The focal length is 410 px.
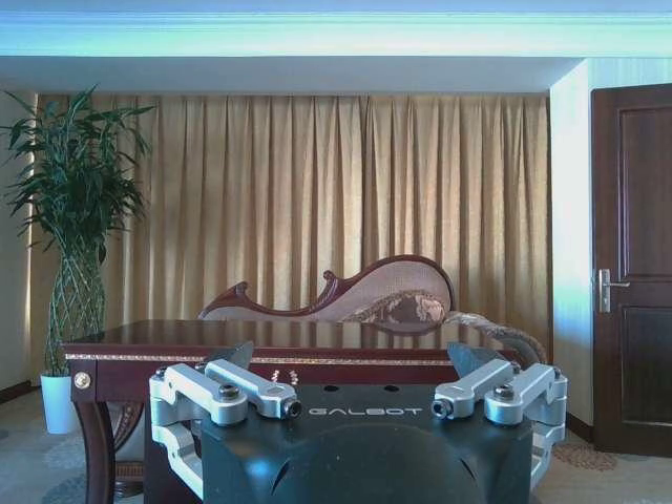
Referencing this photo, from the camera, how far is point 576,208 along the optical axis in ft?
8.195

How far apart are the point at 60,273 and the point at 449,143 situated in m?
2.904

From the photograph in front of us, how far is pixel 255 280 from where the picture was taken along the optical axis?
3.232 meters

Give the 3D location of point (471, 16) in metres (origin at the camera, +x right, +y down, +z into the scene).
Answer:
(0.831, -1.412, 2.407)

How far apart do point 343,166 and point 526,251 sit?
1595mm

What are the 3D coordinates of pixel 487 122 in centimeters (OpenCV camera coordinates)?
(125.5, -106.7, 328.4)

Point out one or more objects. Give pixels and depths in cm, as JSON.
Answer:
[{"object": "dark door", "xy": [631, 263], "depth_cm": 223.7}]

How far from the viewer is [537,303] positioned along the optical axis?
126.67 inches

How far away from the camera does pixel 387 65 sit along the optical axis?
262.2 cm

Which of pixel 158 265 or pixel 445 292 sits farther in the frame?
pixel 158 265

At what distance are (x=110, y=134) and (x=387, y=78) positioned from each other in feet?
6.230

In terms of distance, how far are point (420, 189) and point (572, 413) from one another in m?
1.843

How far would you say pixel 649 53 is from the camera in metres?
2.409

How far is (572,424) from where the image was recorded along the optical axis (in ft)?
8.013

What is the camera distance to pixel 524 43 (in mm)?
2424

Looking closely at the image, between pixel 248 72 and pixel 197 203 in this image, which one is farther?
pixel 197 203

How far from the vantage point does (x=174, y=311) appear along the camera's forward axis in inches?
128.26

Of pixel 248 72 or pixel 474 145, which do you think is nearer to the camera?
pixel 248 72
